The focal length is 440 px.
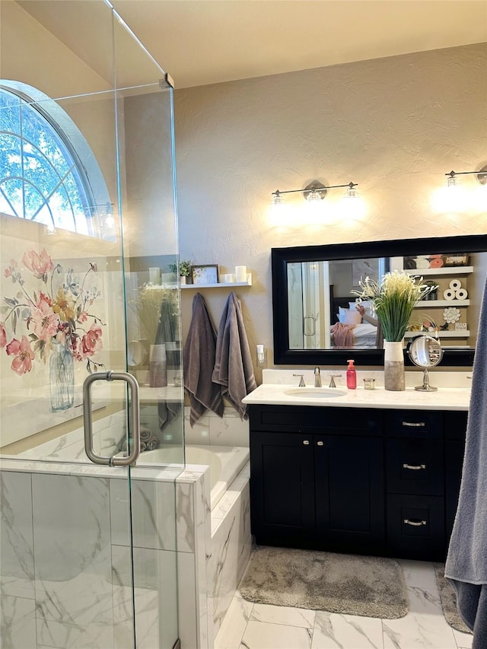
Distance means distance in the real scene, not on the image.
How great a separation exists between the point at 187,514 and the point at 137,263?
934 millimetres

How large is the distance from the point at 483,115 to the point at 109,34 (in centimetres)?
221

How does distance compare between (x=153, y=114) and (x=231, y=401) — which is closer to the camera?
(x=153, y=114)

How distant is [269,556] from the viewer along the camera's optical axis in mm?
2459

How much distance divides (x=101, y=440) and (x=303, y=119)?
2428 mm

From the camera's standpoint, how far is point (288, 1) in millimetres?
2227

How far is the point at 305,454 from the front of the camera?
2484 mm

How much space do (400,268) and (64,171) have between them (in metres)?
1.99

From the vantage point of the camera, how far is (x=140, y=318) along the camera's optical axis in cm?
153

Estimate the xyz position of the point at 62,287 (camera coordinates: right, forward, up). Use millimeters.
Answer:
(-664, 1621, 134)

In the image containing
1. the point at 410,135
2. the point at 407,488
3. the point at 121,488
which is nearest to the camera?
the point at 121,488

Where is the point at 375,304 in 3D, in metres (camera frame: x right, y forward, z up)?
(0.82, 2.75, 0.12)

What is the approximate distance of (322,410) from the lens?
246 centimetres

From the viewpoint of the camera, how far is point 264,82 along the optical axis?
118 inches

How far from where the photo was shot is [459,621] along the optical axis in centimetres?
190

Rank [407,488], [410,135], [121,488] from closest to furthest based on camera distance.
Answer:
[121,488], [407,488], [410,135]

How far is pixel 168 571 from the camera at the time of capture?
1604 mm

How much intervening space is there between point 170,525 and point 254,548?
1143 millimetres

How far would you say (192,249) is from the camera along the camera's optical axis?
3.17 m

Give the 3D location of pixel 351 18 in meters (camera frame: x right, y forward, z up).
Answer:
(0.58, 2.39, 1.65)

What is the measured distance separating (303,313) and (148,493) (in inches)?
68.7

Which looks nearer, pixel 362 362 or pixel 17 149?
pixel 17 149
